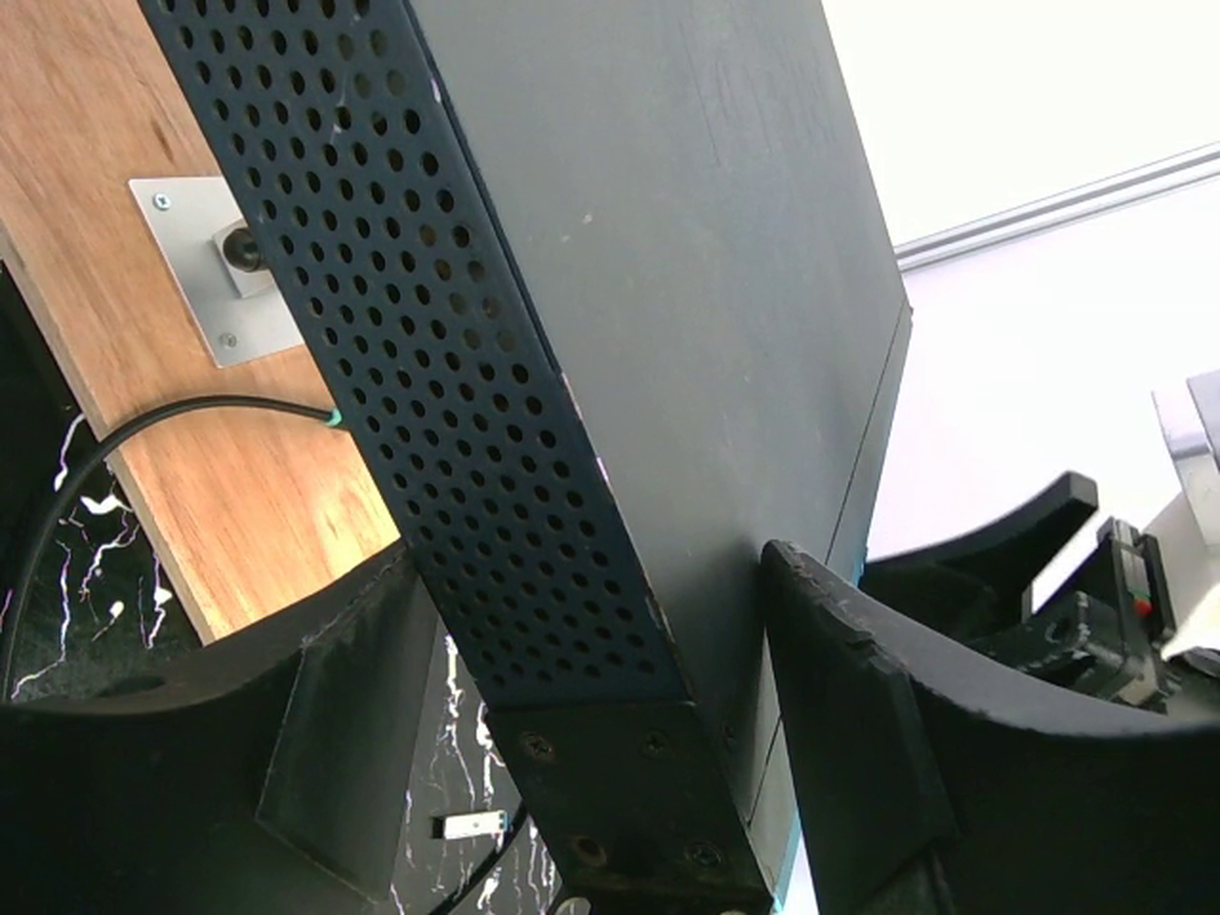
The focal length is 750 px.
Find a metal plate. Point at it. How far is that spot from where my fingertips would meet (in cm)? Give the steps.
Where the fingertips would meet: pixel (603, 561), depth ≈ 14.9 cm
Metal plate: pixel (183, 210), depth ≈ 38.5 cm
Ahead = object depth - fingertip depth = 38.5 - 14.9 = 23.6 cm
Right of the fingertips ≈ -22.3 cm
Down from the fingertips ≈ -15.2 cm
Distance = √(ahead² + right² + down²) = √(23.6² + (-22.3)² + (-15.2)²) = 35.9 cm
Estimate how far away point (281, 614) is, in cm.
10.0
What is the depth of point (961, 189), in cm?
89.3
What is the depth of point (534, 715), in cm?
12.8
